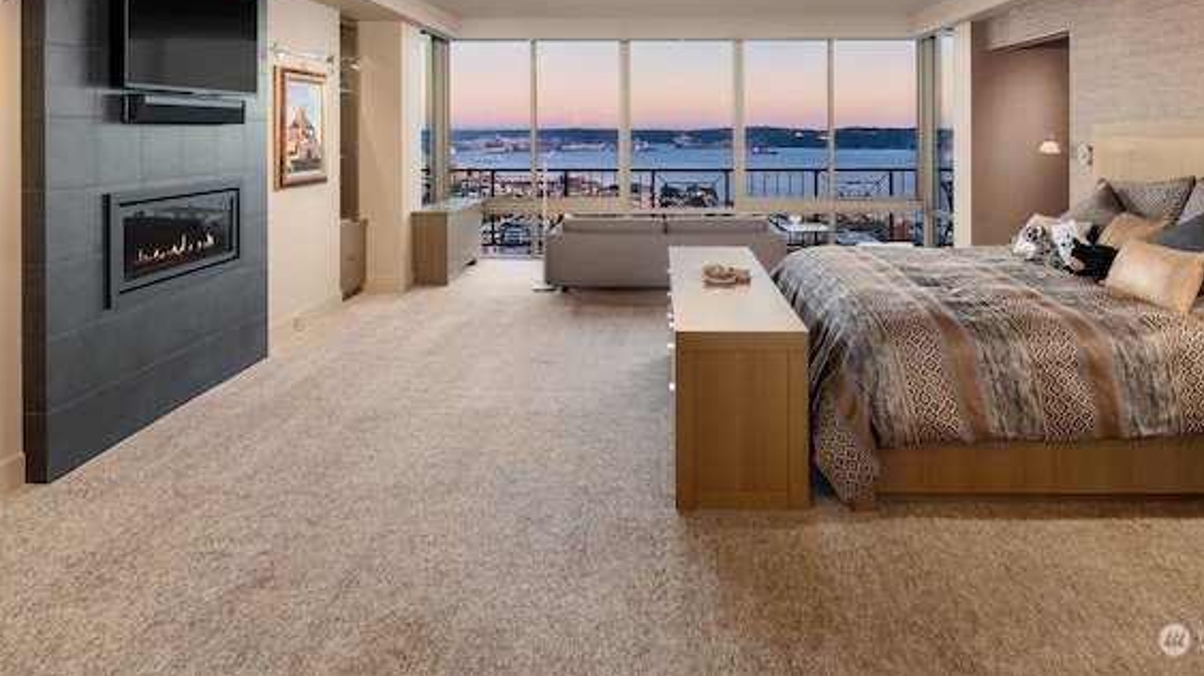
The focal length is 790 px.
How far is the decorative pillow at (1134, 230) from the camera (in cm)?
415.2
